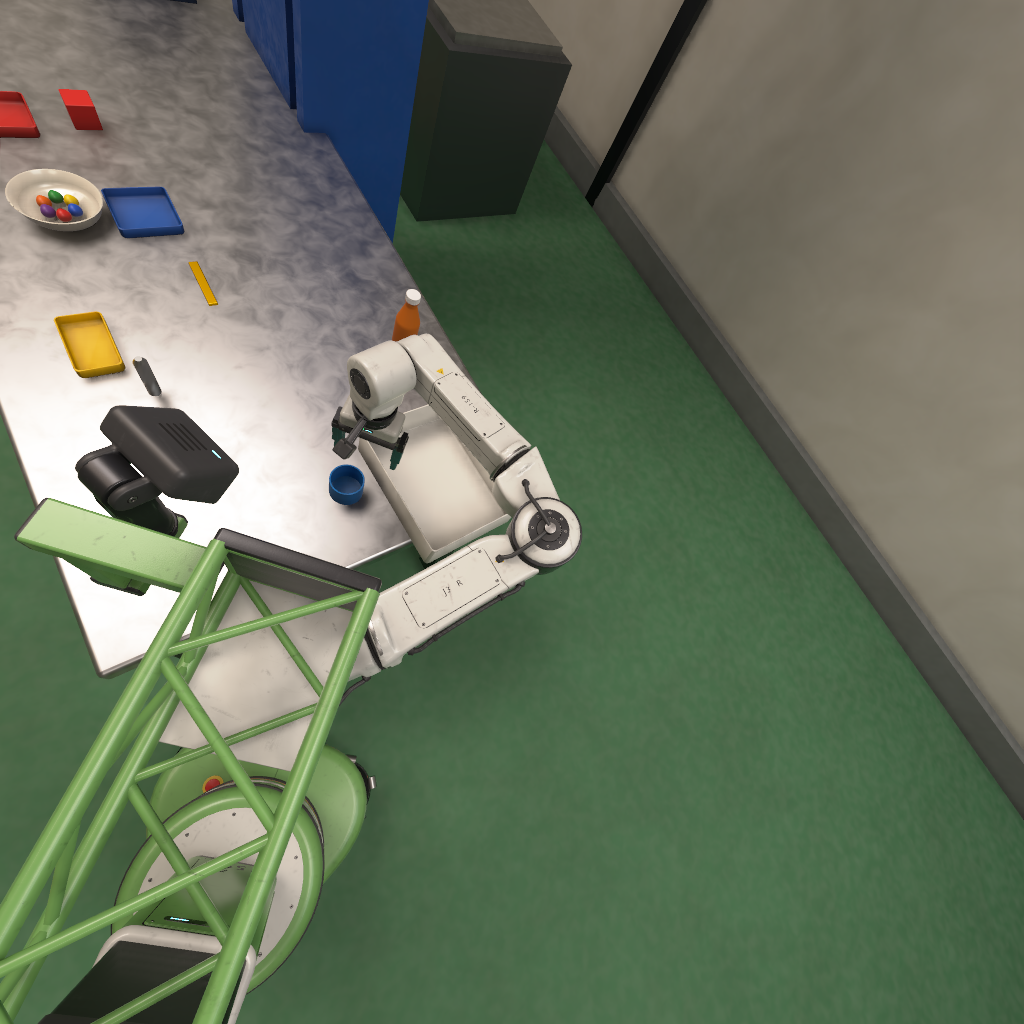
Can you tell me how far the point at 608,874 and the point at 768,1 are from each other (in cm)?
385.4

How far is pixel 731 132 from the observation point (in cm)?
255.0

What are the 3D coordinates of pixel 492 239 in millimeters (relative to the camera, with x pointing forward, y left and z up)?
(2854, 117, 1636)

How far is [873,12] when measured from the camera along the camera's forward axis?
1.976 metres

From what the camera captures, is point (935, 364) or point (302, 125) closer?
point (302, 125)

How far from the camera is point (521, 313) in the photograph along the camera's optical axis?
2.700 meters

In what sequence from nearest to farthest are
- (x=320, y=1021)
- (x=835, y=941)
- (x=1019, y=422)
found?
(x=320, y=1021), (x=835, y=941), (x=1019, y=422)

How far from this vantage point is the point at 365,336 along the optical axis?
123.2 cm

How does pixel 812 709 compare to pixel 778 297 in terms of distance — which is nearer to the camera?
pixel 812 709

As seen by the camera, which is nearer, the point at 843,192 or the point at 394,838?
the point at 394,838

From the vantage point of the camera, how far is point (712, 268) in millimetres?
2895

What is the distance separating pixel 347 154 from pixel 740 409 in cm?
251.2

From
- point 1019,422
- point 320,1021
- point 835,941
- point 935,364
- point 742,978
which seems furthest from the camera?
point 935,364

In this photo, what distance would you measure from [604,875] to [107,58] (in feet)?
9.721

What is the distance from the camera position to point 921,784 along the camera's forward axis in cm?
241.1

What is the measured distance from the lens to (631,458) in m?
2.570

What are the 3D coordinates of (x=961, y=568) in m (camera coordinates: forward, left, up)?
(2.433, -2.300, -0.289)

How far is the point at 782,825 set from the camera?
205.9cm

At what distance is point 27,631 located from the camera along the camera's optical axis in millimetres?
1440

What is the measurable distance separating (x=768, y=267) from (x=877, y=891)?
3089 millimetres

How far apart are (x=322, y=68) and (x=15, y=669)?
1.935m

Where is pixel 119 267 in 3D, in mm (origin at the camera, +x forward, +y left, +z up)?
(1072, 885, 552)

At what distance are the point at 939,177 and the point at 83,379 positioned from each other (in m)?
3.072
